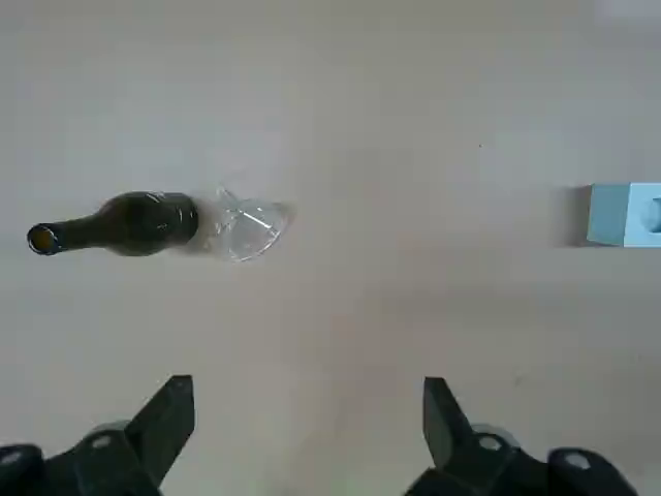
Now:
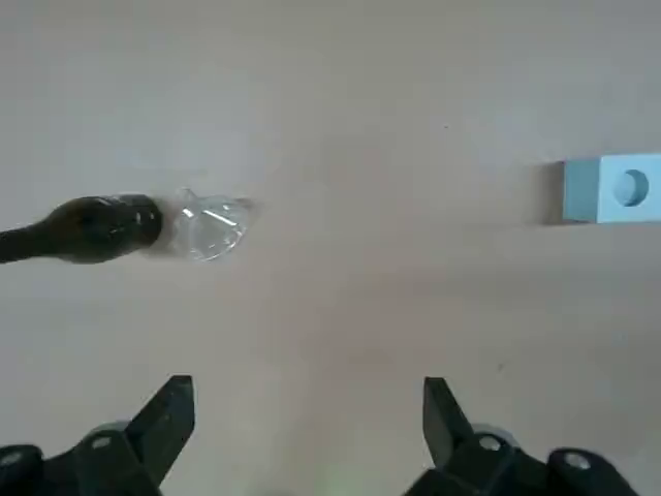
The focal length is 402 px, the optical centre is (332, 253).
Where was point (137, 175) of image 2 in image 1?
[178, 173]
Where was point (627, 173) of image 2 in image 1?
[654, 200]
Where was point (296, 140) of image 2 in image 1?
[335, 149]
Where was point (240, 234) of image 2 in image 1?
[274, 236]
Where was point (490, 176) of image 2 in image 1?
[518, 195]
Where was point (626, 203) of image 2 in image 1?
[652, 229]
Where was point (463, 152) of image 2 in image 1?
[494, 171]
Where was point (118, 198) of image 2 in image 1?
[163, 195]
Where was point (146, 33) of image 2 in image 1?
[198, 39]
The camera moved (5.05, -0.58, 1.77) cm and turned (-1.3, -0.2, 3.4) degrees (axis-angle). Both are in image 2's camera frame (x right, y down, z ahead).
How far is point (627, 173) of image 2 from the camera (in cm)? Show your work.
Same point in image 1: (654, 200)
Lens distortion: small
Without the rotation = (654, 200) rotated by (1.3, 0.2, -3.4) degrees = (654, 171)
Parallax in x = 654 - 627 = 27 px
Pixels from centre = 654 - 332 = 322 px
Depth = (focal length · move right - pixels from centre · move ahead) / parallax = (402 · 5.05 - 322 · 1.77) / 27 = (2030.1 - 569.94) / 27 = 1460.16 / 27 = 54.1 cm
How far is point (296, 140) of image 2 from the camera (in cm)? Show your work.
Same point in image 1: (335, 149)
Lens distortion: small
Without the rotation = (335, 149) rotated by (1.3, 0.2, -3.4) degrees = (330, 139)
Parallax in x = 330 - 296 = 34 px
Pixels from centre = 330 - 332 = -2 px
Depth = (focal length · move right - pixels from centre · move ahead) / parallax = (402 · 5.05 - (-2) · 1.77) / 34 = (2030.1 - (-3.54)) / 34 = 2033.64 / 34 = 59.8 cm
